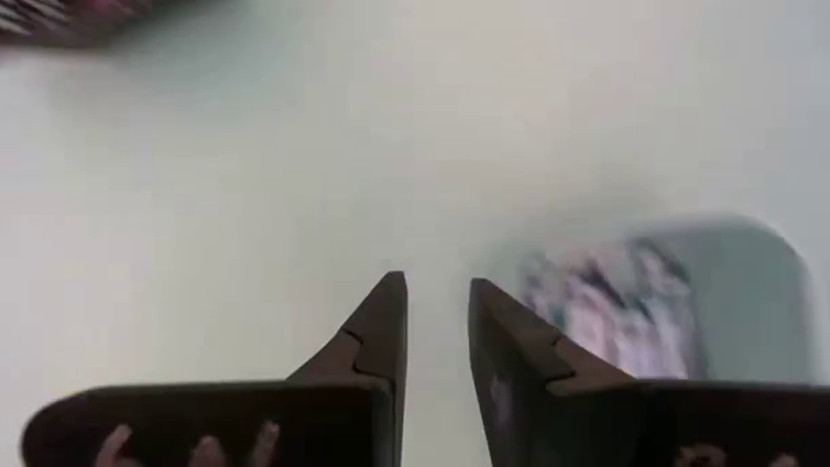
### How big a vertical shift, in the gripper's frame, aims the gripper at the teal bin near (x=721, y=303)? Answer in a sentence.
In the gripper frame, the vertical correction needed to align with the teal bin near (x=721, y=303) is 5.2 cm down.

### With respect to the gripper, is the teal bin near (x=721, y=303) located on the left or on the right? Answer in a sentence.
From the hand's current position, the teal bin near (x=721, y=303) is to the right.

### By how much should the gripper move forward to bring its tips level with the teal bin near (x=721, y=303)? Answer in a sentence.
The approach depth from the fingertips to the teal bin near (x=721, y=303) is about 8.7 cm.

